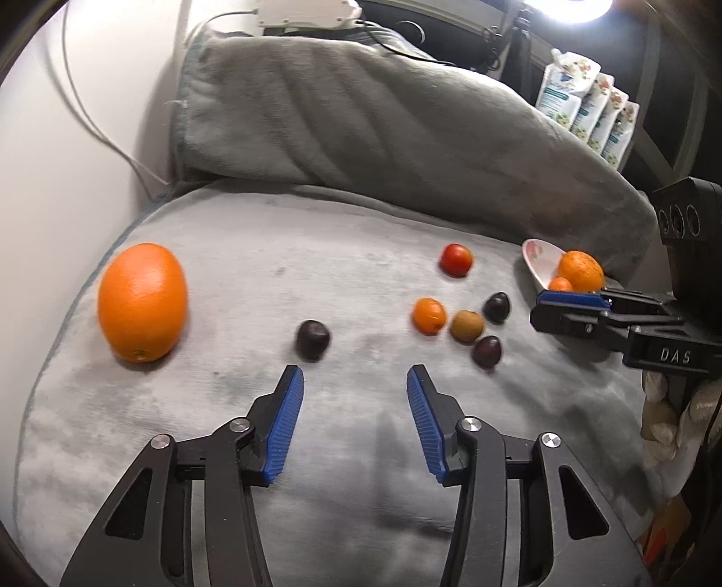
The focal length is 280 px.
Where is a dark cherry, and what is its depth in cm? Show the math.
Position in the image: (312, 339)
Edges: (296, 333), (327, 349)
Size in the image = sqrt((327 - 296)^2 + (349 - 333)^2) = 35 px
Actual size ≈ 2.1 cm
Distance from the camera = focal length * actual size / size in the image = 280 * 2.1 / 35 = 16.8 cm
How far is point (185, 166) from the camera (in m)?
0.247
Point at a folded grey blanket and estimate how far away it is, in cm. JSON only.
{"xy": [361, 118], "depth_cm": 24.4}
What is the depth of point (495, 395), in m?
0.174
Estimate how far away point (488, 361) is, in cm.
18.7
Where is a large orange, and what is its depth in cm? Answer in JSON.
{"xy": [142, 302], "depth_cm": 11.8}
